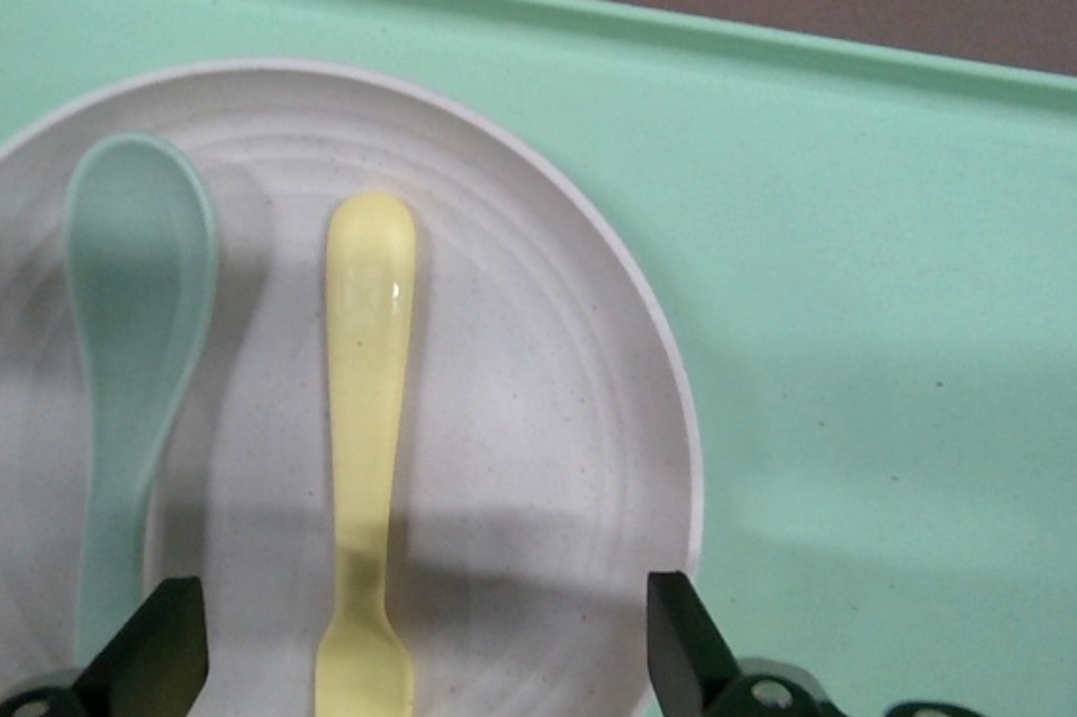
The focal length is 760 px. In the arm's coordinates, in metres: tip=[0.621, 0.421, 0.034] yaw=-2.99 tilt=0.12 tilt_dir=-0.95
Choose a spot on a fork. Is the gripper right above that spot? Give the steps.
Fork: pixel (366, 486)
Going straight down, the gripper lands at: (440, 544)
Error right in the picture ~ -0.017 m
Error up in the picture ~ 0.018 m
Picture right, in the arm's axes = (cos(yaw), sin(yaw)) = (cos(-2.99), sin(-2.99)) = (-0.989, -0.151)
Picture up, in the arm's axes = (-sin(yaw), cos(yaw)) = (0.151, -0.989)
Move = error right * picture right + error up * picture up = -0.017 * (-0.989, -0.151) + 0.018 * (0.151, -0.989) = (0.020, -0.015) m
Target = tip + move = (0.621, 0.421) + (0.020, -0.015) = (0.641, 0.406) m
Distance to move = sqrt(0.020**2 + (-0.015)**2) = 0.025 m
Lined up (within 0.02 m)? 0.025 >= 0.02, so no
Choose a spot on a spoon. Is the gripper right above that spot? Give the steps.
Spoon: pixel (133, 348)
Going straight down, the gripper lands at: (440, 544)
Error right in the picture ~ -0.069 m
Error up in the picture ~ 0.052 m
Picture right, in the arm's axes = (cos(yaw), sin(yaw)) = (cos(-2.99), sin(-2.99)) = (-0.989, -0.151)
Picture up, in the arm's axes = (-sin(yaw), cos(yaw)) = (0.151, -0.989)
Move = error right * picture right + error up * picture up = -0.069 * (-0.989, -0.151) + 0.052 * (0.151, -0.989) = (0.076, -0.041) m
Target = tip + move = (0.621, 0.421) + (0.076, -0.041) = (0.697, 0.380) m
Distance to move = sqrt(0.076**2 + (-0.041)**2) = 0.086 m
Lined up (within 0.02 m)? 0.086 >= 0.02, so no
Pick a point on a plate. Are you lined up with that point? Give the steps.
Plate: pixel (570, 426)
Going straight down, the gripper lands at: (440, 544)
Error right in the picture ~ 0.034 m
Error up in the picture ~ 0.030 m
Picture right, in the arm's axes = (cos(yaw), sin(yaw)) = (cos(-2.99), sin(-2.99)) = (-0.989, -0.151)
Picture up, in the arm's axes = (-sin(yaw), cos(yaw)) = (0.151, -0.989)
Move = error right * picture right + error up * picture up = 0.034 * (-0.989, -0.151) + 0.030 * (0.151, -0.989) = (-0.029, -0.035) m
Target = tip + move = (0.621, 0.421) + (-0.029, -0.035) = (0.592, 0.386) m
Distance to move = sqrt((-0.029)**2 + (-0.035)**2) = 0.045 m
Lined up (within 0.02 m)? 0.045 >= 0.02, so no
